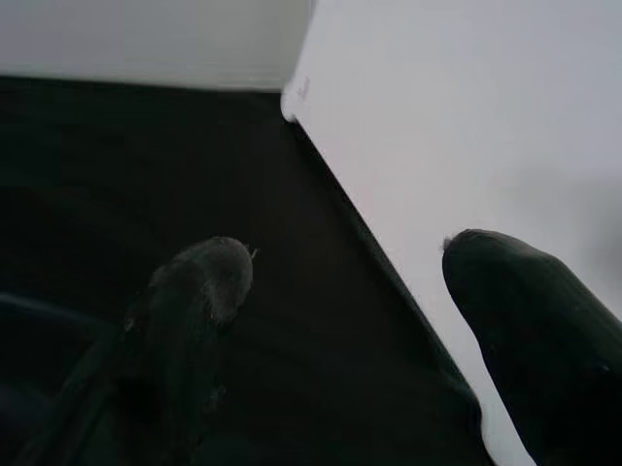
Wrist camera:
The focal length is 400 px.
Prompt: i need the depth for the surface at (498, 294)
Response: Roughly 0.077 meters from the viewpoint.

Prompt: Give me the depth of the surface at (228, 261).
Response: Roughly 0.089 meters.

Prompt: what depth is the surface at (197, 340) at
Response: It's roughly 0.070 meters from the lens.

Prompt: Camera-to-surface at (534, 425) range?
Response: 0.068 meters.

